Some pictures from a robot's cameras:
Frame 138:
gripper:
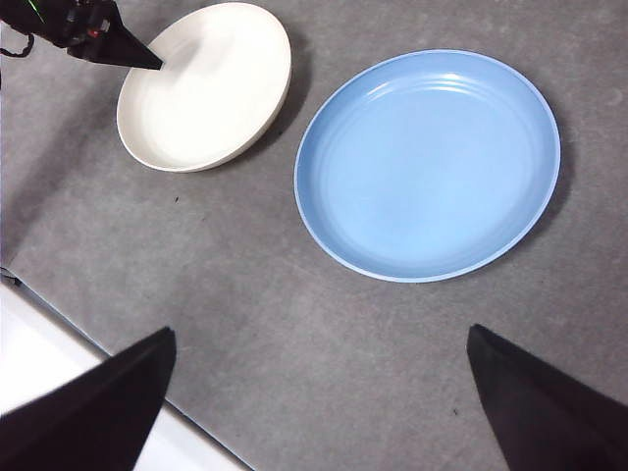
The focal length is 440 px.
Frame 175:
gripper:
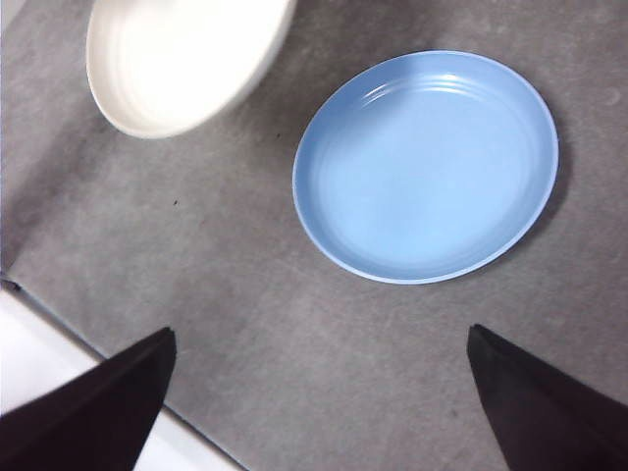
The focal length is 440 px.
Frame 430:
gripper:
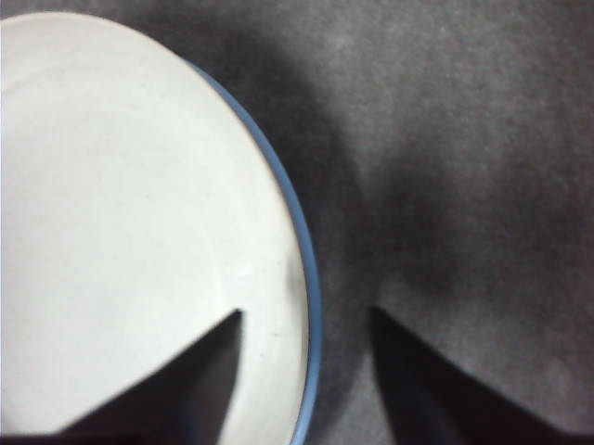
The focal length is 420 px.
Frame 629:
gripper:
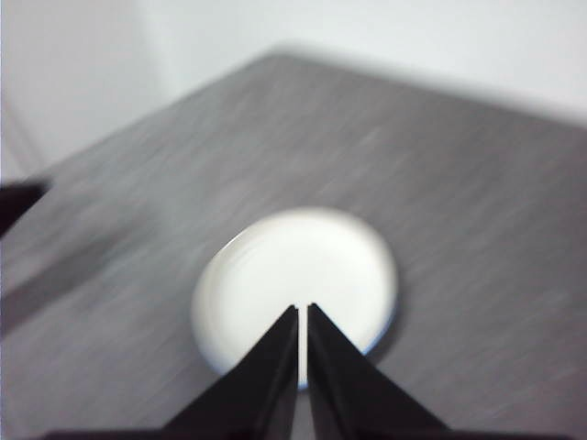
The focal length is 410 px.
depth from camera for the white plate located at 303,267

48.1 centimeters

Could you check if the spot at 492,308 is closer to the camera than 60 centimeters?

Yes

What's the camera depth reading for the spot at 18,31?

90.6 centimeters

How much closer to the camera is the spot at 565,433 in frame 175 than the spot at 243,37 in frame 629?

94.7 centimeters

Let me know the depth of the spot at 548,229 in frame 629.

48.3 centimeters

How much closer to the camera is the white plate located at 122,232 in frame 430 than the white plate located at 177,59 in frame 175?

18.5 centimeters

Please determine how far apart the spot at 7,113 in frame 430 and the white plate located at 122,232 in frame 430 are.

7.5 centimeters

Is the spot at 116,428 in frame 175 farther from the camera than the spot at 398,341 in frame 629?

No

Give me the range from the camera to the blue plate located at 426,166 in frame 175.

35.8 centimeters

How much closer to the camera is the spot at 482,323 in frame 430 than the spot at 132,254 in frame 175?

30.7 centimeters

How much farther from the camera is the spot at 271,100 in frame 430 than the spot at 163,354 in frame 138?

3.9 centimeters

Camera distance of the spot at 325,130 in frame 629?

70.6 centimeters

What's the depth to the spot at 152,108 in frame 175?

34.6 centimeters

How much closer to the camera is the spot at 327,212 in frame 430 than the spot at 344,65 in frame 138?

28.3 centimeters

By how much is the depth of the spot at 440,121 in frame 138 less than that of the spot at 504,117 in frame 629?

29.0 centimeters

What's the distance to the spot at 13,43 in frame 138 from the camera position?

64.6 centimeters

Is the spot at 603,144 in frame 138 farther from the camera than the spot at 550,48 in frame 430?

Yes

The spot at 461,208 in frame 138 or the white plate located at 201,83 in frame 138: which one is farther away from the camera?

The white plate located at 201,83 in frame 138

